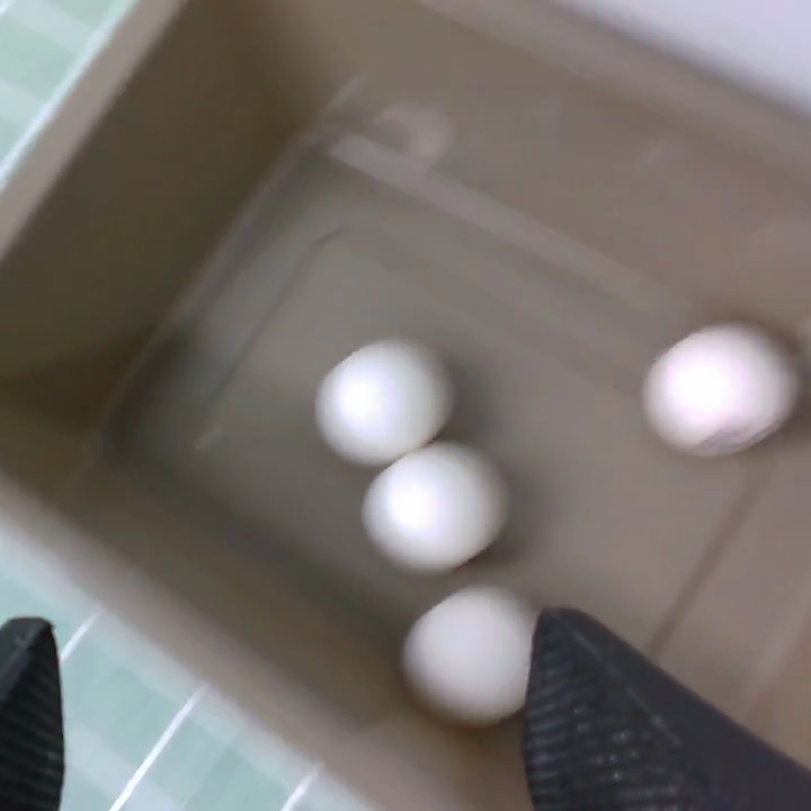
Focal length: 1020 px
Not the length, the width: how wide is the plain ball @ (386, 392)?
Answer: 4.7 cm
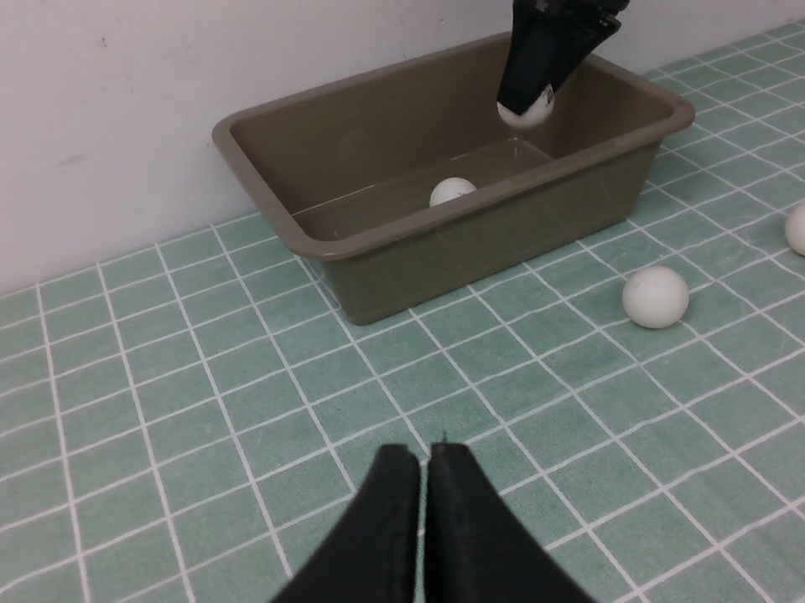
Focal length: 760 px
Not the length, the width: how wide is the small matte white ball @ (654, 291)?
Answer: 4.0 cm
